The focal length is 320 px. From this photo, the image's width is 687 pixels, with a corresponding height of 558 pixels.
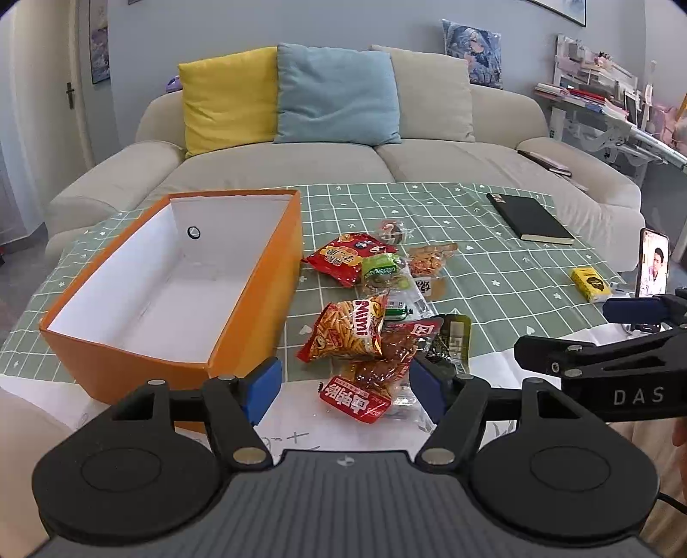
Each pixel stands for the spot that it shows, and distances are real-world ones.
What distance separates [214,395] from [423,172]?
2.793 ft

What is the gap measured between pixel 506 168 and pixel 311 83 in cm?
71.7

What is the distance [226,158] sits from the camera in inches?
36.40

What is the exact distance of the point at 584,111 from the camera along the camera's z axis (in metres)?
1.060

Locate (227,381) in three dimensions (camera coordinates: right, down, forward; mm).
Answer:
(-38, 31, 95)

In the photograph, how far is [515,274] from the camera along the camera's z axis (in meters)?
0.463

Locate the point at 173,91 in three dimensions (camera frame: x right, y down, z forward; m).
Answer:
(-0.768, -0.875, 1.089)

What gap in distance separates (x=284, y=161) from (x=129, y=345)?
69.4 cm

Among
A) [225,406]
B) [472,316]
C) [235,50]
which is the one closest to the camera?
[225,406]

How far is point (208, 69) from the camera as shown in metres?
0.913

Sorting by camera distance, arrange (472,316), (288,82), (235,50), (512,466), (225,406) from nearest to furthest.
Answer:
(512,466) → (225,406) → (472,316) → (288,82) → (235,50)

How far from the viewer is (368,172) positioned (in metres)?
0.811

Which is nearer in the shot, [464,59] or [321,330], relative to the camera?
[321,330]

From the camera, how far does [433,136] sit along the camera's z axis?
1113 millimetres

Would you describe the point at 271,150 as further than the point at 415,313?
Yes

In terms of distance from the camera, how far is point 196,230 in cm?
46.4

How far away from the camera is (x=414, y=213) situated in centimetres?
61.9

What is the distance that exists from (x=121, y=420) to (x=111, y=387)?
0.246m

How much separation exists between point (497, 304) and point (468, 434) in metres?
0.386

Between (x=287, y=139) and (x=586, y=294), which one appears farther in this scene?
(x=287, y=139)

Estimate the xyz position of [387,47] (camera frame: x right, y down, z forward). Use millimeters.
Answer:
(171, -973, 1032)

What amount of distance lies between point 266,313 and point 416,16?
156.5 centimetres

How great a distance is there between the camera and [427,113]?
1077 millimetres
